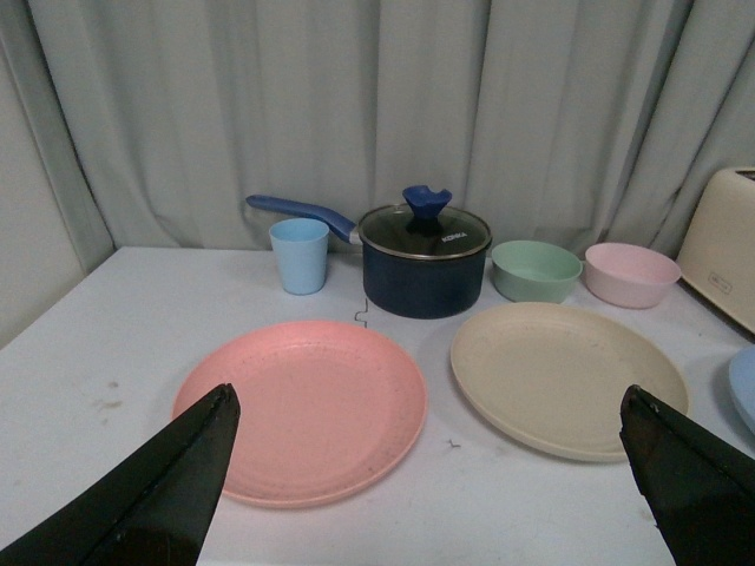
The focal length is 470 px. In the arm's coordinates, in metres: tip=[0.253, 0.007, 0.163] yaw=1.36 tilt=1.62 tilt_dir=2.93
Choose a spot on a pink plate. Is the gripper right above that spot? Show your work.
Pink plate: at (304, 405)
Where the gripper would land: below the image
Error right in the image ~ -0.069 m
Error up in the image ~ 0.268 m
Image right, in the arm's axes = (cos(yaw), sin(yaw)) = (cos(1.36), sin(1.36)) = (0.209, 0.978)
Image up, in the arm's axes = (-sin(yaw), cos(yaw)) = (-0.978, 0.209)
Move = error right * image right + error up * image up = -0.069 * (0.209, 0.978) + 0.268 * (-0.978, 0.209) = (-0.277, -0.011) m
Target = tip + move = (0.253, 0.007) + (-0.277, -0.011) = (-0.024, -0.004) m
Length of the move = sqrt((-0.277)**2 + (-0.011)**2) = 0.277 m
Lined up (within 0.02 m)? 0.277 >= 0.02, so no
